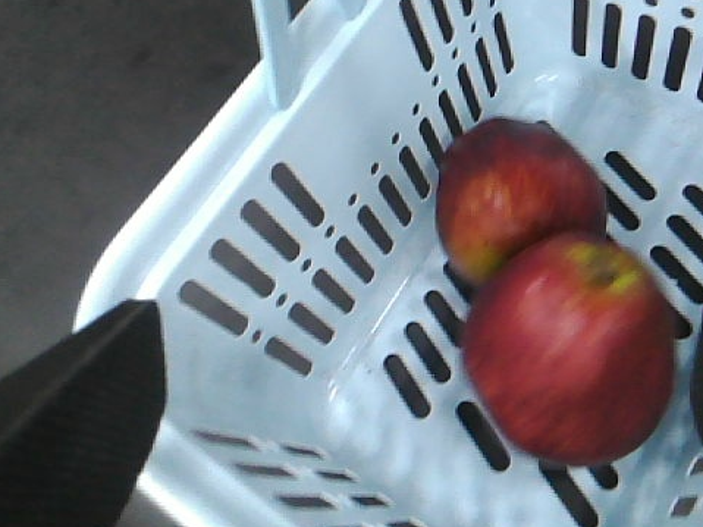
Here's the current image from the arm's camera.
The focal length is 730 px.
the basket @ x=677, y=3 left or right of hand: right
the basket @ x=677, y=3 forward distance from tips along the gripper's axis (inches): 8.4
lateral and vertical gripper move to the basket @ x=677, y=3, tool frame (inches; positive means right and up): [4.2, 1.1]
